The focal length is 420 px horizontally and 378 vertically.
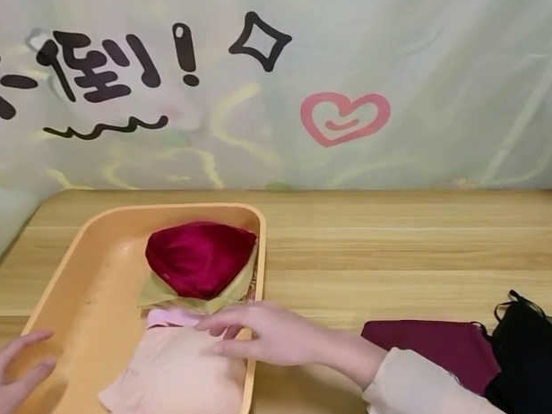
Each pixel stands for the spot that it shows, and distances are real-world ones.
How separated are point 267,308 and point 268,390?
5.83 inches

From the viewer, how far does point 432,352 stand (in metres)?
0.441

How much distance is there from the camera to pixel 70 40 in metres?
0.517

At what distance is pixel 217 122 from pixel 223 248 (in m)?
0.199

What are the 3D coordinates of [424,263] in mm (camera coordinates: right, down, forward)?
(210, 88, 570)

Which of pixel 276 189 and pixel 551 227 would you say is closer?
pixel 551 227

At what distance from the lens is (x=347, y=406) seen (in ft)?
1.465

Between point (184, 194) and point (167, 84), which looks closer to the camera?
point (167, 84)

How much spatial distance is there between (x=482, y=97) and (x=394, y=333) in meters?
0.356

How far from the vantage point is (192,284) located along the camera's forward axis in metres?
0.500

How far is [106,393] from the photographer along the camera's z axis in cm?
47.6

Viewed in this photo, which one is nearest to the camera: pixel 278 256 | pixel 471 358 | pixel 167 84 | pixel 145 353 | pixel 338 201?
pixel 471 358

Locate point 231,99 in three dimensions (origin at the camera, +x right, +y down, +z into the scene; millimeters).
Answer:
(-56, -155, 568)

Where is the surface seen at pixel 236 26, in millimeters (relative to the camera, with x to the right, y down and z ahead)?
(-41, -218, 474)

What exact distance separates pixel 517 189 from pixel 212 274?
53.0cm

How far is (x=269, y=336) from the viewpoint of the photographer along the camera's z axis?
377mm

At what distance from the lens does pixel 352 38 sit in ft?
1.559

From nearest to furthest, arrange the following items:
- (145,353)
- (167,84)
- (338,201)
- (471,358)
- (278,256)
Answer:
(471,358) → (145,353) → (167,84) → (278,256) → (338,201)

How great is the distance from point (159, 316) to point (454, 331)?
35.8 centimetres

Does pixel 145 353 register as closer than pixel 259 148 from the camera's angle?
Yes

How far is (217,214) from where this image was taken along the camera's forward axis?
63.0 cm

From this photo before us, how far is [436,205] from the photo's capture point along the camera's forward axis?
66.5 centimetres

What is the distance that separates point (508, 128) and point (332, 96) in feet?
0.859
